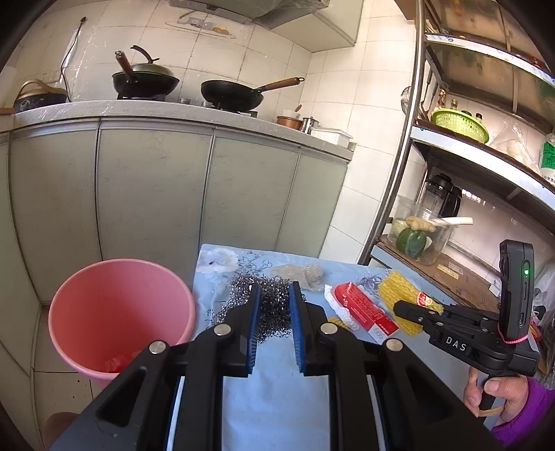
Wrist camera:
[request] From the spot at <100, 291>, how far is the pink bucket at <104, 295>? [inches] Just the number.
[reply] 0.4
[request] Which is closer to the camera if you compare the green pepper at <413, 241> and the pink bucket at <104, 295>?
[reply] pink bucket
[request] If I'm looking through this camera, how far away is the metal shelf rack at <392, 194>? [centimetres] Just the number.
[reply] 56.6
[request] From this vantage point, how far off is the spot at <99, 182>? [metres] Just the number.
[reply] 0.478
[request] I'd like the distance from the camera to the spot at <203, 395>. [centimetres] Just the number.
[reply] 4.6
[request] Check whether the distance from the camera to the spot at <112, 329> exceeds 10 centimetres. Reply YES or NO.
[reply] YES
